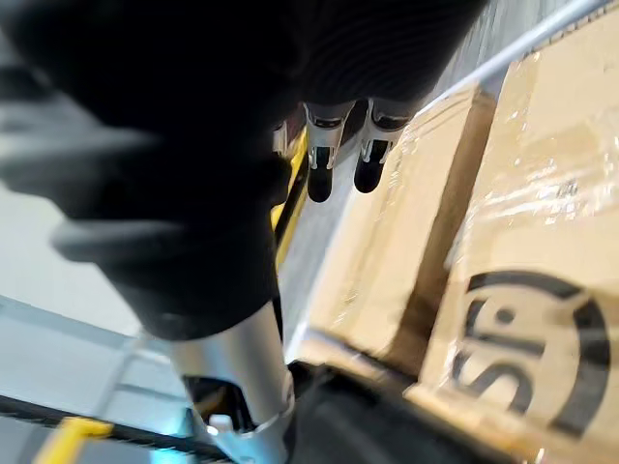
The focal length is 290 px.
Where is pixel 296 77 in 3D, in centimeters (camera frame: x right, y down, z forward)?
(-0.1, -3.3, 5.8)

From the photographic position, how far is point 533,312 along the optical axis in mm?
124

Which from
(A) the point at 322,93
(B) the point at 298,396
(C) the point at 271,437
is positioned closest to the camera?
(A) the point at 322,93

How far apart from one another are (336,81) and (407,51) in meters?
0.02

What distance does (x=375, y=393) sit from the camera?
0.17m

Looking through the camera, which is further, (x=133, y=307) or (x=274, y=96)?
(x=133, y=307)

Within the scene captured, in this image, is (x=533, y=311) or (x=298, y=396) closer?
(x=533, y=311)

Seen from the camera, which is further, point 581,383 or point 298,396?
point 298,396

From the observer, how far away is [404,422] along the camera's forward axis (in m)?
0.15

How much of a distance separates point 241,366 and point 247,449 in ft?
0.19

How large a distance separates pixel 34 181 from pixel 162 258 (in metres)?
0.03

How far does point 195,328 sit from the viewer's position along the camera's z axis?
0.08 meters

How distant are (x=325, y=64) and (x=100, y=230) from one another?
0.06 m

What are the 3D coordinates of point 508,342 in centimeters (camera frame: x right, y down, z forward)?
(8.9, 4.2, 12.7)

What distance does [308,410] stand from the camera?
206 mm

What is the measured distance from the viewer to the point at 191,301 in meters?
0.07

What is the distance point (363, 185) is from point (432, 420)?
125 millimetres

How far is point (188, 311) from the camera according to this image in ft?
0.24

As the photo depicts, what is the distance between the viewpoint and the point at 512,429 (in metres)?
0.11

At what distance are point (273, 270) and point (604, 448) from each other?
0.12 metres

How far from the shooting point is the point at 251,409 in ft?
0.33

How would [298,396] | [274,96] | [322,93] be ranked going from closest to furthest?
[274,96] < [322,93] < [298,396]

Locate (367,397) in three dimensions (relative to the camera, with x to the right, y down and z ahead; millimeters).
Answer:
(38, 91, 175)
